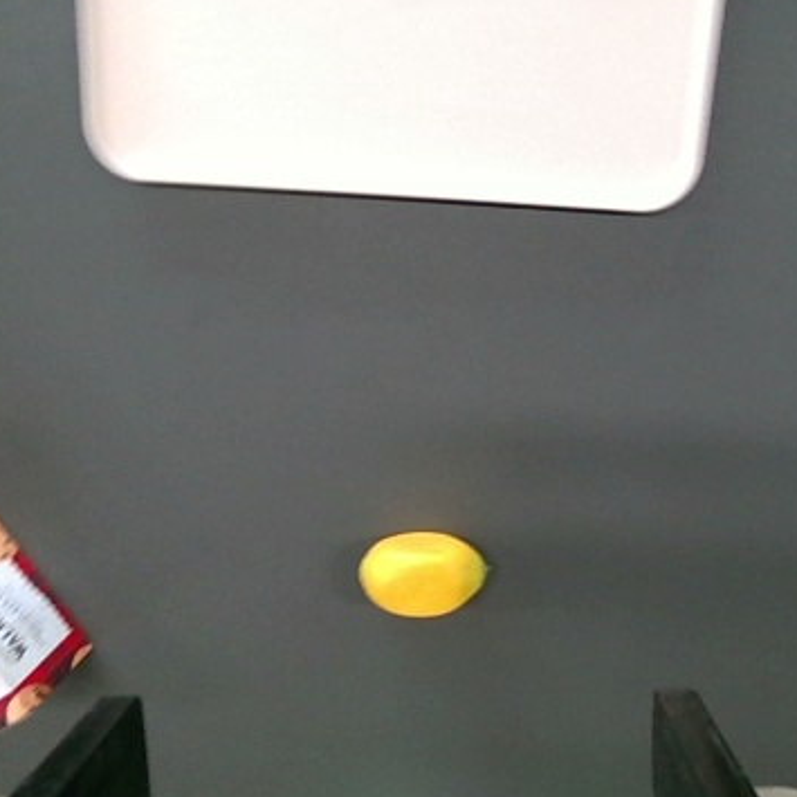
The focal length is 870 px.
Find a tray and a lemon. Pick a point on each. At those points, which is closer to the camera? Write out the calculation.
Tray: pixel (405, 28), depth ≈ 52.6 cm
Lemon: pixel (425, 573), depth ≈ 58.0 cm
Depths: 52.6 < 58.0
Closer to the camera: tray
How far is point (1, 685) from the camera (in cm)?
56.0
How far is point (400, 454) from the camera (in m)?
0.60
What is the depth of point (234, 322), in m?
0.58
